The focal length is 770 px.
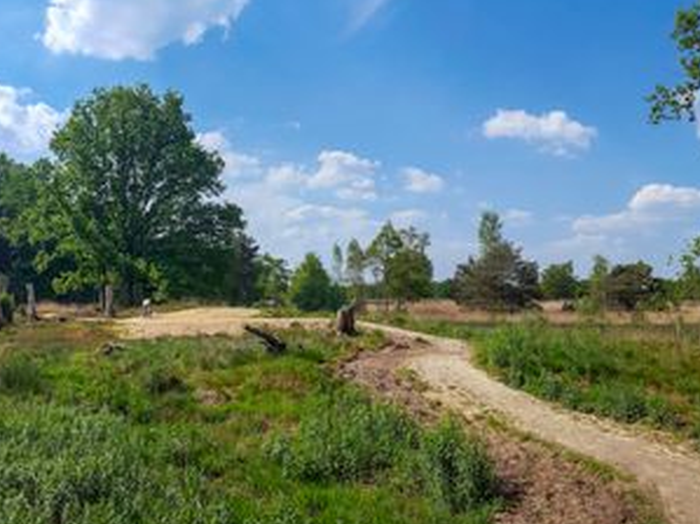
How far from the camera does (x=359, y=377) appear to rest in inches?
726

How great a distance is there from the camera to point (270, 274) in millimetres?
73998

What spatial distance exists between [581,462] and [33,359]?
585 inches

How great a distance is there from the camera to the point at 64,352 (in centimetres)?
2353

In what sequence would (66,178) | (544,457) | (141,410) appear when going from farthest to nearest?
(66,178), (141,410), (544,457)

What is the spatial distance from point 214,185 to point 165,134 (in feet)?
15.8

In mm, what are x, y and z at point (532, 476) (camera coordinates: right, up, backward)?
(2572, -3007, -10675)

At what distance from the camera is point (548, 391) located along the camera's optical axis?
16.4 metres

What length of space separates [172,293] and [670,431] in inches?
1612

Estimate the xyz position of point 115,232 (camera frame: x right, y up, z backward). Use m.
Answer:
(-14.65, 1.80, -49.24)

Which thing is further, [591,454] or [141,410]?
[141,410]

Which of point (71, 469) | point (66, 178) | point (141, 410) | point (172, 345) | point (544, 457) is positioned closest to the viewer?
point (71, 469)

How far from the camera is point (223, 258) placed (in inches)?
2084

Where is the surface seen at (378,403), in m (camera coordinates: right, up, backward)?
(0.56, -2.72, -14.74)

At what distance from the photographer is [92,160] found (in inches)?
1949

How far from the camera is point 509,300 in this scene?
5721 cm

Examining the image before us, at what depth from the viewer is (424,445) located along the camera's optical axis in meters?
11.0

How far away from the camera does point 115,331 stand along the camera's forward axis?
31910 mm

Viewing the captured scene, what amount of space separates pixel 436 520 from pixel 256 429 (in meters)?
5.37

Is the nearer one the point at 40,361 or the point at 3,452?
the point at 3,452

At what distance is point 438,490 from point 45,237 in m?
46.7

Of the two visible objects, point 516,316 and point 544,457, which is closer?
point 544,457

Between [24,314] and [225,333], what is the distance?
740 inches
